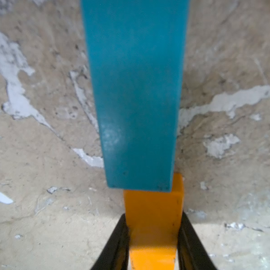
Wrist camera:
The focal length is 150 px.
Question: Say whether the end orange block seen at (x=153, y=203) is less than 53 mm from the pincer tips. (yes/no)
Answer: Yes.

